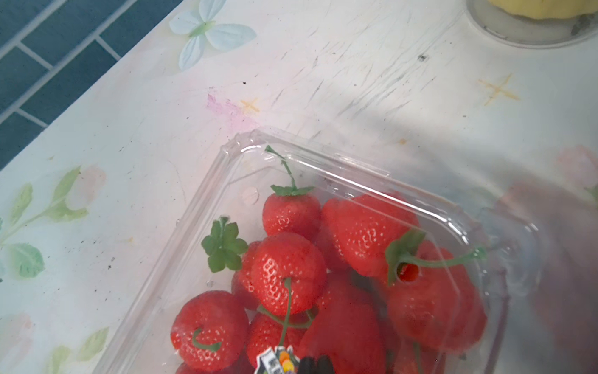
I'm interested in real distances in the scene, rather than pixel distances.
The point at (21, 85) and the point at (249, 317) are 38.8cm apart.
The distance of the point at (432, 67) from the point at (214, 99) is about 19.4cm.
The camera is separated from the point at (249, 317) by 15.5cm.
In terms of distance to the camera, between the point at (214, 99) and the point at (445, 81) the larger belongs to the point at (214, 99).
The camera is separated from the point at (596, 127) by 17.8cm.
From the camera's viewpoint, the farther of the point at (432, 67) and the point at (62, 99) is the point at (62, 99).
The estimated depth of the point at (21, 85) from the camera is 34.5cm.
